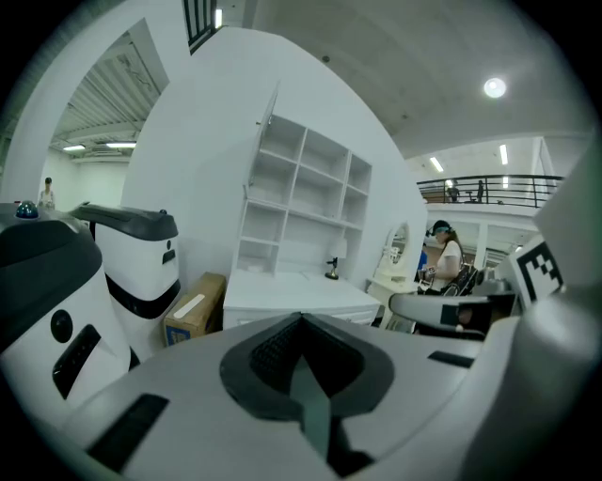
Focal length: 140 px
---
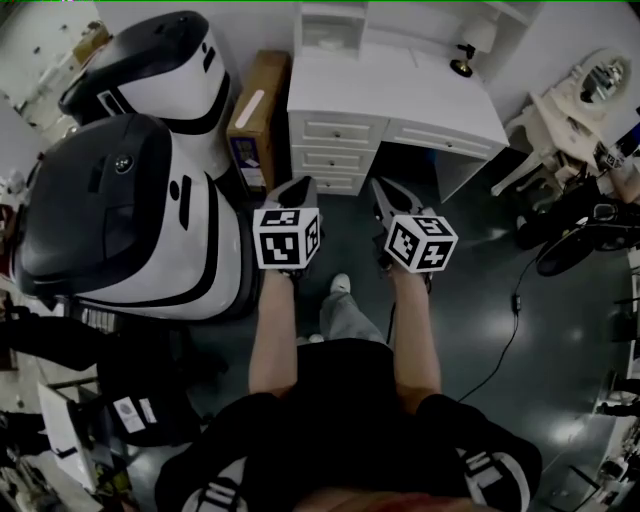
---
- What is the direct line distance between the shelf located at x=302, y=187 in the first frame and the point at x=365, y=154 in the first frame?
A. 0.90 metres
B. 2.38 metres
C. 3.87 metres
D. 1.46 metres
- A. 0.90 metres
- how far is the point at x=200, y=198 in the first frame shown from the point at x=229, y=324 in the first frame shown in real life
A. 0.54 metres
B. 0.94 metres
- B. 0.94 metres
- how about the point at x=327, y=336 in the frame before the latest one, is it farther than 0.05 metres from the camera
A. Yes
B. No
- A. Yes
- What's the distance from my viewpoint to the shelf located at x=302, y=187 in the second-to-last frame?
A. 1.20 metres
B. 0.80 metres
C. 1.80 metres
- A. 1.20 metres
